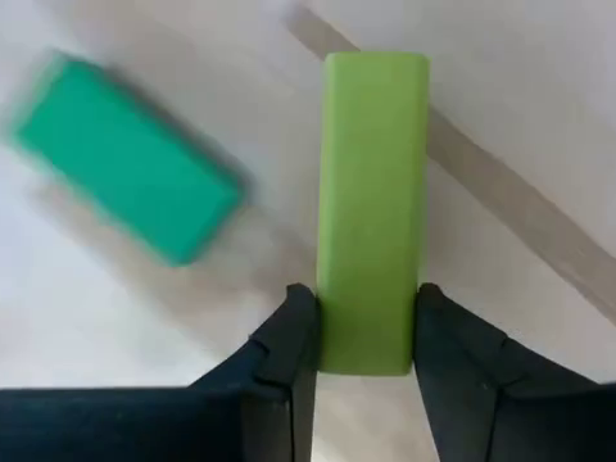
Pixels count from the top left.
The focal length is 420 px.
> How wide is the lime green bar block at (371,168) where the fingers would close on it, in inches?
I'd put it at 1.0 inches.
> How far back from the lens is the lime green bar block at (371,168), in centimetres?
9.4 centimetres from the camera.
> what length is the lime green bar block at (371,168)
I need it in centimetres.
Approximately 7.4 centimetres.
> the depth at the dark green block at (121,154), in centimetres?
Around 11.1 centimetres.
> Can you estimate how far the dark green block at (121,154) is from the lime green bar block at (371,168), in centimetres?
About 6.7 centimetres.
